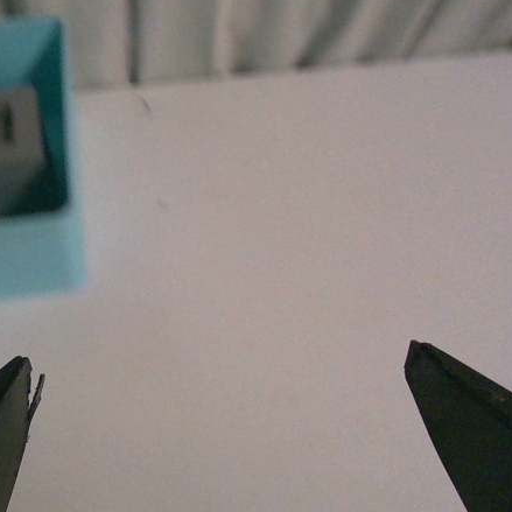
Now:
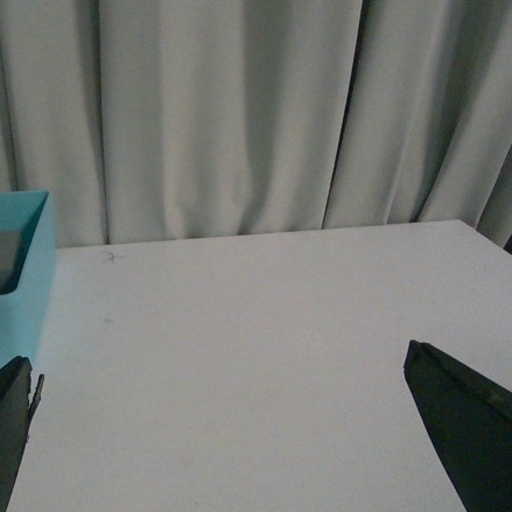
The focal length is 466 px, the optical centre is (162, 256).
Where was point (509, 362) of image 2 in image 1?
out of view
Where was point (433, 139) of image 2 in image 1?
out of view
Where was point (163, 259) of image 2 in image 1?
[212, 108]
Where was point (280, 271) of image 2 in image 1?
[359, 125]
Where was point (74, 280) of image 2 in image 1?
[104, 143]
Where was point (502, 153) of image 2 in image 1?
out of view
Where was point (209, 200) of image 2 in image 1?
[272, 22]
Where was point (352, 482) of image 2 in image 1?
hidden
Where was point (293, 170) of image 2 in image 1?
out of view
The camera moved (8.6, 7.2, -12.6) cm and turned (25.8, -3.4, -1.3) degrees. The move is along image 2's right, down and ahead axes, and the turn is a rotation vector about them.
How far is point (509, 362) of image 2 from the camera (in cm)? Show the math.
Same point in image 1: out of view, so can't triangulate
Estimated depth ~ 47.1 cm
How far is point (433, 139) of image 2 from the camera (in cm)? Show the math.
Same point in image 1: out of view, so can't triangulate
Estimated depth ~ 66.4 cm
